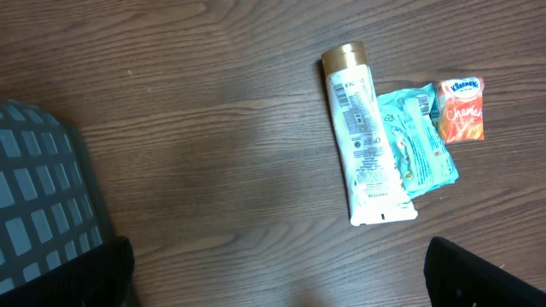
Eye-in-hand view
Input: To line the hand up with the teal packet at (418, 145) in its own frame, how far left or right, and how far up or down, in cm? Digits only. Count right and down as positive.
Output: +16.6, +5.8
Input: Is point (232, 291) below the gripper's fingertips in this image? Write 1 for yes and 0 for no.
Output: 1
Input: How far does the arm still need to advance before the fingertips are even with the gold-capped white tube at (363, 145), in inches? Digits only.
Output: 8.4
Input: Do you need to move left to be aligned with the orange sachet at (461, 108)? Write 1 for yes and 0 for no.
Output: 0
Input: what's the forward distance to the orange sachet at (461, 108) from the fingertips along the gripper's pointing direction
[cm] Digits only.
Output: 23.1
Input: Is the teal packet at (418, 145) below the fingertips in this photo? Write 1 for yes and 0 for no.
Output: 0
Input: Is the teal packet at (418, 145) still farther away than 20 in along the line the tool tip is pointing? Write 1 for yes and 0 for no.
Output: 0
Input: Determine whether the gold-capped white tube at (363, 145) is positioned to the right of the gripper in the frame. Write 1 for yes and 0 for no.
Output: 1
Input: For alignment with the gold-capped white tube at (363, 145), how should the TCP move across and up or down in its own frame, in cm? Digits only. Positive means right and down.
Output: +9.9, +5.5
